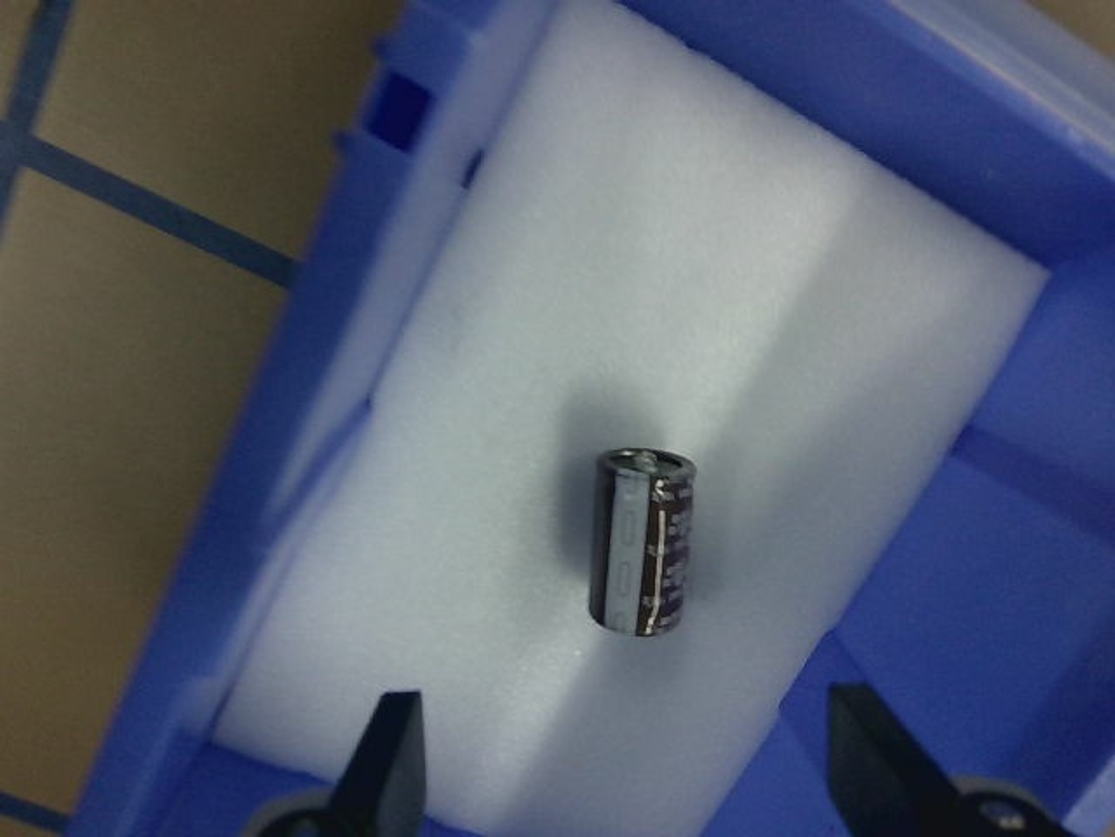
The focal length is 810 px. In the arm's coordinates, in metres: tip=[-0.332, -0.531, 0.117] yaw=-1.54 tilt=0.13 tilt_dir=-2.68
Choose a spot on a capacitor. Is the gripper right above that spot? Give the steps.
Capacitor: at (645, 487)
Going straight down, the gripper lands at: (578, 519)
Gap right in the image ~ 0.020 m
Gap up in the image ~ 0.017 m
Image right, in the arm's axes = (cos(yaw), sin(yaw)) = (cos(-1.54), sin(-1.54)) = (0.031, -1.000)
Image up, in the arm's axes = (-sin(yaw), cos(yaw)) = (1.000, 0.031)
Move = gap right * image right + gap up * image up = 0.020 * (0.031, -1.000) + 0.017 * (1.000, 0.031) = (0.018, -0.019) m
Goal = tip + move = (-0.332, -0.531) + (0.018, -0.019) = (-0.314, -0.550) m
Length of the move = sqrt(0.018**2 + (-0.019)**2) = 0.026 m
Lined up (within 0.02 m)? 0.026 >= 0.02, so no
